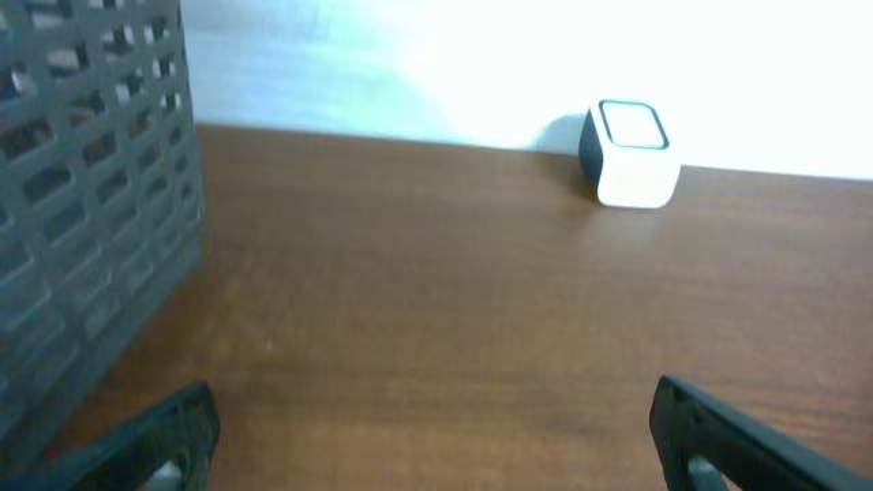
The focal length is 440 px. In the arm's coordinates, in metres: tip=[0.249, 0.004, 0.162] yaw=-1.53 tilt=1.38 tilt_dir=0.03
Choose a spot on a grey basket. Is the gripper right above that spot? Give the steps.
Grey basket: at (101, 186)
Where the gripper would land: below the picture
Error right in the picture ≈ -0.184 m
Error up in the picture ≈ 0.159 m
Picture right, in the arm's axes = (cos(yaw), sin(yaw)) = (cos(-1.53), sin(-1.53)) = (0.041, -0.999)
Picture up, in the arm's axes = (-sin(yaw), cos(yaw)) = (0.999, 0.041)
Move = error right × picture right + error up × picture up = -0.184 × (0.041, -0.999) + 0.159 × (0.999, 0.041) = (0.151, 0.190) m
Goal = tip + move = (0.249, 0.004) + (0.151, 0.190) = (0.400, 0.194) m
Length of the move = √(0.151² + 0.190²) = 0.243 m
Lined up (within 0.02 m)? 0.243 ≥ 0.02, so no
